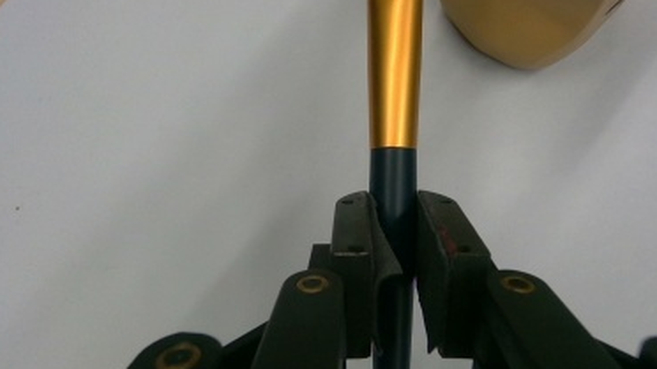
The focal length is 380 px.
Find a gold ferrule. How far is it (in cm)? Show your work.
Position in the image: (394, 18)
Opposite edges: (370, 71), (419, 71)
Apparent size = 419 − 370 = 49 px
Real size ≈ 1.1 cm
Distance = focal length × real size / apparent size = 380 × 1.1 / 49 = 8.5 cm
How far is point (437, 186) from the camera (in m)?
0.167
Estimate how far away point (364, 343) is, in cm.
7.3
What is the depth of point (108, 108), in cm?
17.8
